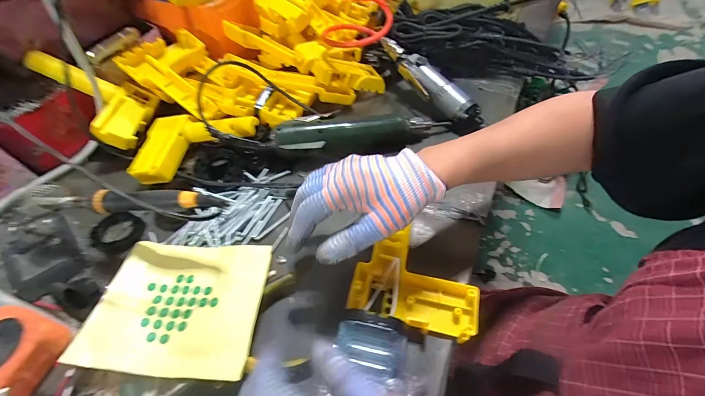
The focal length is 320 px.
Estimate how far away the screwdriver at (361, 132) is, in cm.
44.9
